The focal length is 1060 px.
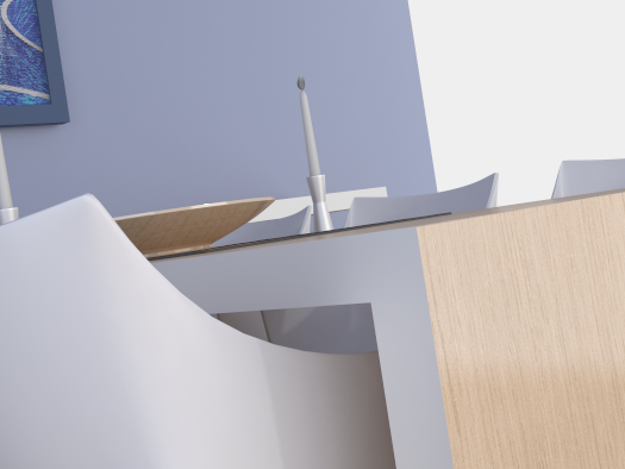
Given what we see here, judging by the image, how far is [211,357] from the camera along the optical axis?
1.00 metres

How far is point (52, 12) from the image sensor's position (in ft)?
11.1

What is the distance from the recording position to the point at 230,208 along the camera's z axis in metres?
1.93

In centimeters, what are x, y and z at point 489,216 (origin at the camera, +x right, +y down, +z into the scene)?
(17, -2, 106)

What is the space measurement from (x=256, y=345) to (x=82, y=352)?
177 mm

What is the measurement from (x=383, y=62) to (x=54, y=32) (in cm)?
171

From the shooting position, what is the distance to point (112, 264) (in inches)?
37.1

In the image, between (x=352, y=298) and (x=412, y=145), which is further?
(x=412, y=145)

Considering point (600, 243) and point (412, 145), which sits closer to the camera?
point (600, 243)

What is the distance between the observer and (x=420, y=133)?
4767 millimetres

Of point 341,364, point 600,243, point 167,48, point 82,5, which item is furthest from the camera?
point 167,48

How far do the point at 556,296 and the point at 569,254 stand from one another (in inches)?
2.2

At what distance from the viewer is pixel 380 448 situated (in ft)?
3.79

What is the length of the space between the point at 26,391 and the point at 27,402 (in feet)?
0.04

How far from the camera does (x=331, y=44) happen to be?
4.41 meters

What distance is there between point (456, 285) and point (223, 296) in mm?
289

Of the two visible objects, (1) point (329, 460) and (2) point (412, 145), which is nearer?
(1) point (329, 460)

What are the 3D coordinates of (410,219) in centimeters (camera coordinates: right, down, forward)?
(17, -3, 188)

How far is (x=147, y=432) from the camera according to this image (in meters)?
0.96

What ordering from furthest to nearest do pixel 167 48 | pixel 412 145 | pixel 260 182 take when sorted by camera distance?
pixel 412 145, pixel 260 182, pixel 167 48

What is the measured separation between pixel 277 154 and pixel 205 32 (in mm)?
553

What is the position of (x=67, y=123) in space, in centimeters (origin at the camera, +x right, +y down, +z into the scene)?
(-82, -37, 346)

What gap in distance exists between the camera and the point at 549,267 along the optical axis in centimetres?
113
